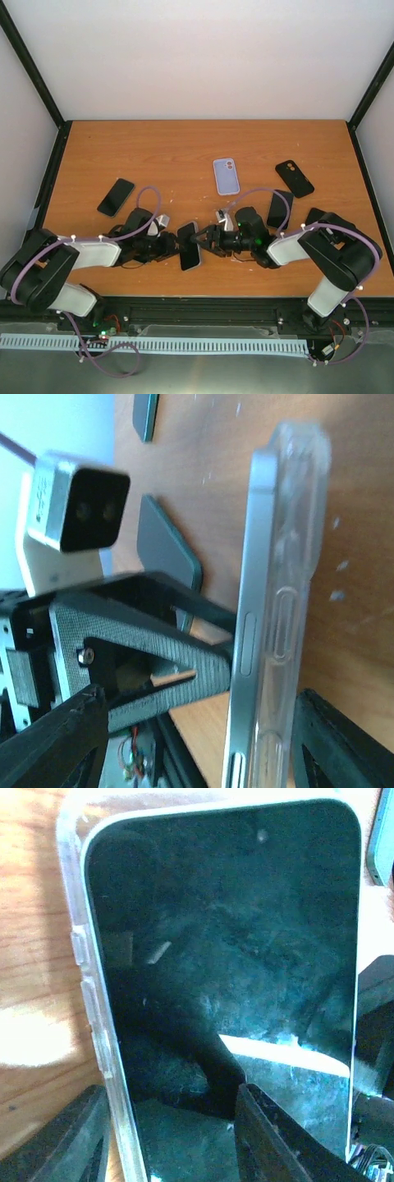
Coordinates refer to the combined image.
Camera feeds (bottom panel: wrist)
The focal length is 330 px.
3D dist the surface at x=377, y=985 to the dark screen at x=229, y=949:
78 mm
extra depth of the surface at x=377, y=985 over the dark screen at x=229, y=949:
40 mm
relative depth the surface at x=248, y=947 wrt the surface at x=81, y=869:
33 mm
